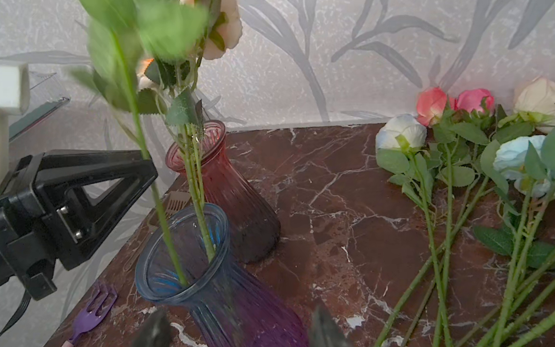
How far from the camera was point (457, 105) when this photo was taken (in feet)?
1.83

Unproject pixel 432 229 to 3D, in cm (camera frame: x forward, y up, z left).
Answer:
(46.5, -6.5, -19.9)

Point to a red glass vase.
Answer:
(234,194)

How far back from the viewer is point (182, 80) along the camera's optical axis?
9.16 inches

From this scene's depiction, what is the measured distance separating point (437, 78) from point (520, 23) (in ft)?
0.44

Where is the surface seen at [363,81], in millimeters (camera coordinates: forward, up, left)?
(672, 179, -170)

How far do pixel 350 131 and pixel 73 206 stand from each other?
0.57 meters

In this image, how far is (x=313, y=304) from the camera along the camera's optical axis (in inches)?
18.32

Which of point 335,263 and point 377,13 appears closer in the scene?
point 335,263

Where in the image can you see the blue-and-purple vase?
(249, 332)

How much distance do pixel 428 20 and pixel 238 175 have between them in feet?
1.29

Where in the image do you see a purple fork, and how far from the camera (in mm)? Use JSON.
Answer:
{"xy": [95, 306], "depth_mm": 622}

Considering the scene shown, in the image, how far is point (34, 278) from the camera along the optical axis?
19.3 centimetres

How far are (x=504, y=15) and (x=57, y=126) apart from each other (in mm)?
845

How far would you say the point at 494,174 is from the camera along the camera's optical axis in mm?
477

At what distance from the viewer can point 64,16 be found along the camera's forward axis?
0.64 metres

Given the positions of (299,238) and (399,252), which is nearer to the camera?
(399,252)

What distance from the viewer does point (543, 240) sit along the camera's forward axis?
421 mm

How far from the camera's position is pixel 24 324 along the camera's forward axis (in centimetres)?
63.6

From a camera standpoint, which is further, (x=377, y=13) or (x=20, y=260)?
(x=377, y=13)
